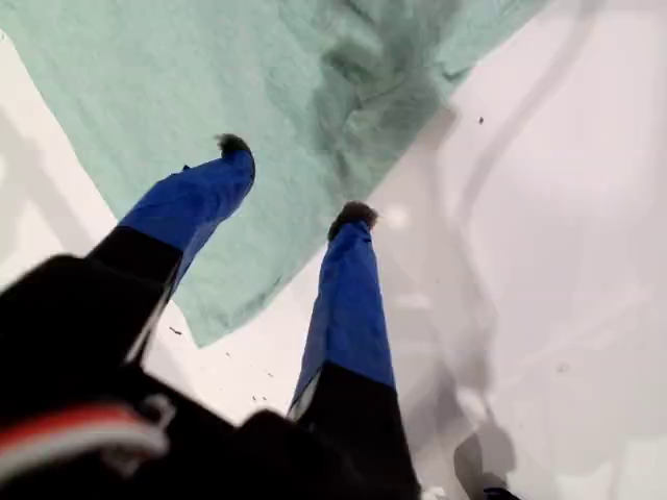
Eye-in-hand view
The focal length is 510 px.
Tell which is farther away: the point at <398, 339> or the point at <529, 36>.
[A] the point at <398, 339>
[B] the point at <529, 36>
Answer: [A]
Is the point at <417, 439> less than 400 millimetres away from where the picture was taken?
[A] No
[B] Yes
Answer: [B]
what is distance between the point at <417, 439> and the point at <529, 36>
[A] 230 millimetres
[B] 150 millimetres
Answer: [A]
